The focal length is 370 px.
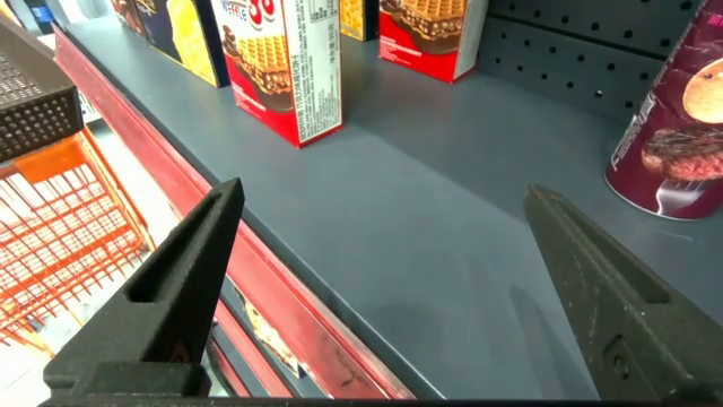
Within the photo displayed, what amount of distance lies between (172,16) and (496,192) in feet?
1.116

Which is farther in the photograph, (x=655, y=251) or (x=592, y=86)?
(x=592, y=86)

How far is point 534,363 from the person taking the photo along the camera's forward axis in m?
0.166

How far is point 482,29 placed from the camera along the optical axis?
1.263 ft

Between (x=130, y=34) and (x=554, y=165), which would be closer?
(x=554, y=165)

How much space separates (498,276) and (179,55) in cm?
37.6

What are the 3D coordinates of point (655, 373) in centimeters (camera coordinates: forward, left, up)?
(6.9, -5.5, -3.2)

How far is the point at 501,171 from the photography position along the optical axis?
25.9cm

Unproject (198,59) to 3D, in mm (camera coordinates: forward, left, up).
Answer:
(360, 159, 139)

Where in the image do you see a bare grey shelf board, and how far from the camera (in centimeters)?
(429, 226), 22.5 centimeters

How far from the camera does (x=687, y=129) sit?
0.220m

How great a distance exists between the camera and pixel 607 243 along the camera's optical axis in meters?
0.092

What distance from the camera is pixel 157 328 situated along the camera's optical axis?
0.070 metres

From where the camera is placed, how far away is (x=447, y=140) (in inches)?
11.29

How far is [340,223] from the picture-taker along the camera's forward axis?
0.228 m

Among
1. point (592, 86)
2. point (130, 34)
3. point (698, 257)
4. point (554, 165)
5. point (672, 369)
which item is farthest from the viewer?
point (130, 34)

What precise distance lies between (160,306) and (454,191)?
0.200 metres

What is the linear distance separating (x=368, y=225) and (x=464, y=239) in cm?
5.7
